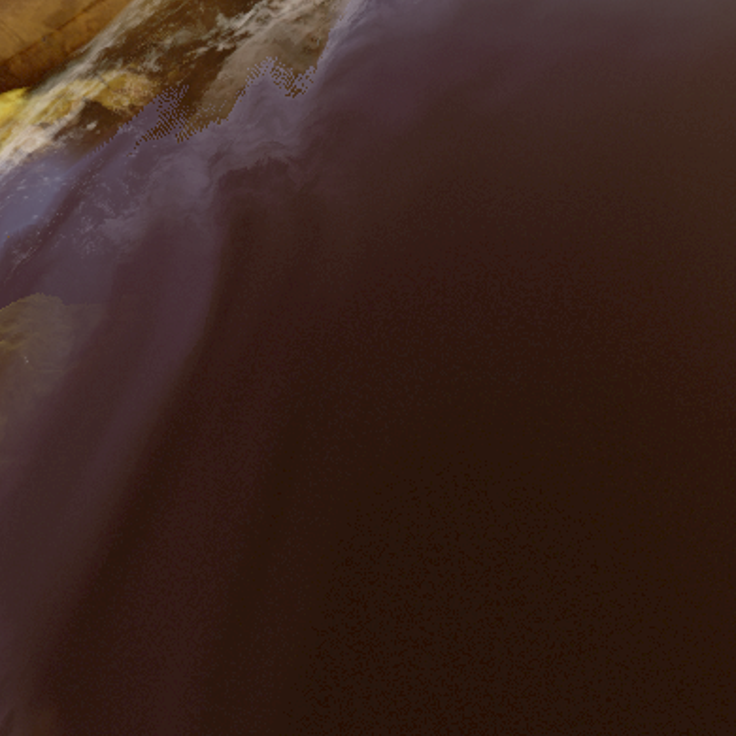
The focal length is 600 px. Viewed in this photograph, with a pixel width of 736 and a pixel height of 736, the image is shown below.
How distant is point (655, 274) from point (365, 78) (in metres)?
3.53

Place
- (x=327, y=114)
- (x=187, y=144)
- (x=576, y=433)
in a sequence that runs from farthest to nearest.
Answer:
(x=187, y=144)
(x=327, y=114)
(x=576, y=433)

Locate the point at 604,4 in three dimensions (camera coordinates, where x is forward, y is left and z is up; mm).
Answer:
(4314, -1885, 2896)

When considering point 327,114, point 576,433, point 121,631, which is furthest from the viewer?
point 327,114

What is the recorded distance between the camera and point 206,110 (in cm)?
634

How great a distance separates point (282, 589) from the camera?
3.12m

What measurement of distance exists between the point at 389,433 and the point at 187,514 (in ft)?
4.12

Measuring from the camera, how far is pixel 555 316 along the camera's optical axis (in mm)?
3140

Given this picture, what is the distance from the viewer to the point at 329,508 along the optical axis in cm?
322

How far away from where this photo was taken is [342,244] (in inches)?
167

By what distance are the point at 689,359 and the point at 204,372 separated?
298cm

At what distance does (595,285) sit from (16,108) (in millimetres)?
5827

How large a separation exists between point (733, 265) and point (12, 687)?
4.05 m

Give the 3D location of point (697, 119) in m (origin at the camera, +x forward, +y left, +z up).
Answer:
(3.34, -2.03, 1.53)

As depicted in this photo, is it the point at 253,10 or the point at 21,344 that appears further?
the point at 253,10

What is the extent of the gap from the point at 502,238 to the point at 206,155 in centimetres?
346

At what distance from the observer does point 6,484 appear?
392 cm

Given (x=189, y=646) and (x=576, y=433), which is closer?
(x=576, y=433)

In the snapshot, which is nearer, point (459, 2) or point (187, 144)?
point (459, 2)

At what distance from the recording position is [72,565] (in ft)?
12.4

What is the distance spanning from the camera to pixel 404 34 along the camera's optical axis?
5.41 metres

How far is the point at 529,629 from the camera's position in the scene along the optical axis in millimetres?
2493

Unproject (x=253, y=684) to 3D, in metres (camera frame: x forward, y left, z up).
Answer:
(2.96, 0.48, -1.38)
